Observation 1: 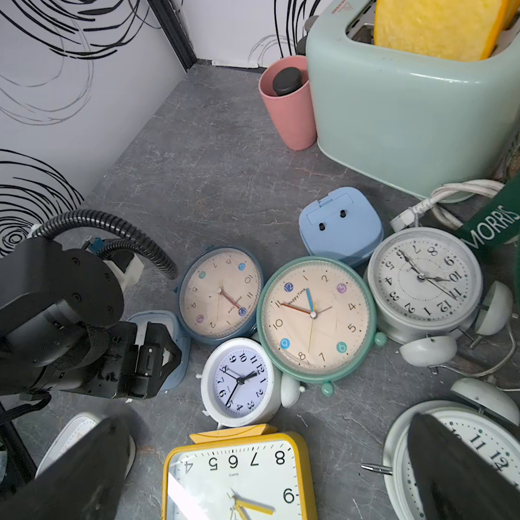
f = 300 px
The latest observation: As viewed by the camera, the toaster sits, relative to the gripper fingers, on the right.
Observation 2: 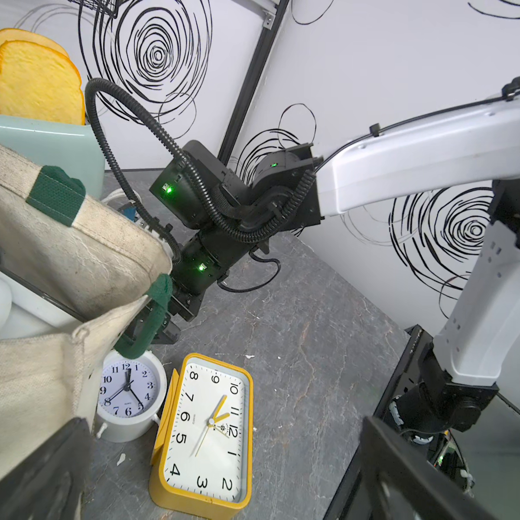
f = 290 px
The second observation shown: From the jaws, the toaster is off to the left as seen in the photo.
